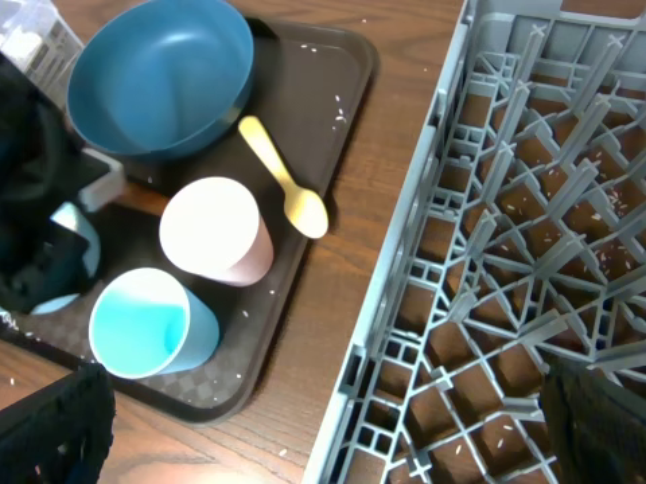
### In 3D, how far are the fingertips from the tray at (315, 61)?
43.6 centimeters

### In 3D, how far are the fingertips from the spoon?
30.0 centimeters

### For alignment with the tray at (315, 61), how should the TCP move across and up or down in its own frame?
0.7 centimeters to the left, 5.2 centimeters up

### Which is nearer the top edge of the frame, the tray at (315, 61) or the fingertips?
the tray at (315, 61)

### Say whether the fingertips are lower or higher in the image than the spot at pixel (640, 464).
higher

